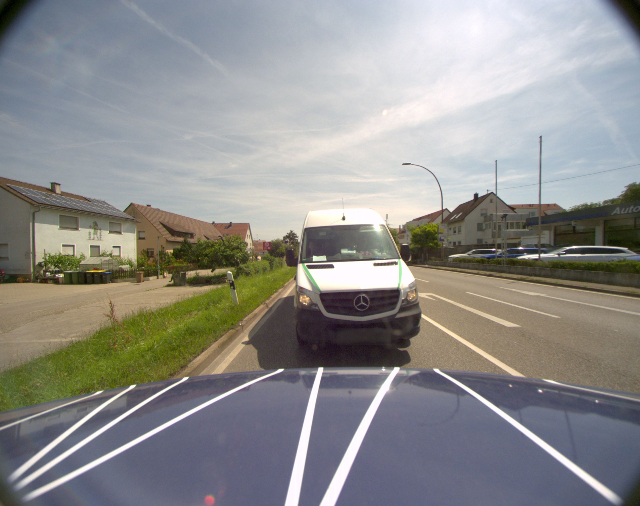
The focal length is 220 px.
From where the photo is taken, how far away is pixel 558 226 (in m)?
21.5

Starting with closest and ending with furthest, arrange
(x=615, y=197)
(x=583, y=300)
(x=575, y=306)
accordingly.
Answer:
(x=575, y=306)
(x=583, y=300)
(x=615, y=197)

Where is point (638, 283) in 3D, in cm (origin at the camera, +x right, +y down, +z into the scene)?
(1057, 93, 750)

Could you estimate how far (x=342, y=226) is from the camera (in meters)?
4.43

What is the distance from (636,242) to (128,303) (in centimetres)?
4224

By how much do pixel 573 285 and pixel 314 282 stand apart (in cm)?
1181

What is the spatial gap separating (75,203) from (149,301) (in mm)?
22343

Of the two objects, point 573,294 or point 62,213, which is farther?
point 62,213

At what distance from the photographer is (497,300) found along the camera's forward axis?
23.8ft

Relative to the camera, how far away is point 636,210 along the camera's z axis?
47.4 feet

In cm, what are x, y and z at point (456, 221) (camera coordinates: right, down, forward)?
(2564, -648, 4259)

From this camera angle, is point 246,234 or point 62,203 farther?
point 246,234

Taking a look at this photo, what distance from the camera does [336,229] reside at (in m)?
4.44

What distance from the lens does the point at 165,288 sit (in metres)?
15.7

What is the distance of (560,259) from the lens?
12366 millimetres

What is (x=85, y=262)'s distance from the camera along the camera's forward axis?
21.1 m

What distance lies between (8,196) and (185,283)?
17.9 m

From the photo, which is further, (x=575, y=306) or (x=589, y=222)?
(x=589, y=222)

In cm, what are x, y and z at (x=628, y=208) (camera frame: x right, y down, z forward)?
(2034, -310, 1489)

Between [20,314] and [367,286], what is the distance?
49.6 feet

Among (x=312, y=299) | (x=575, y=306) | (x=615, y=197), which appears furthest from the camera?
(x=615, y=197)

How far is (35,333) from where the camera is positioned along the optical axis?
675 cm

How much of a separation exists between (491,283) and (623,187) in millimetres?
45917
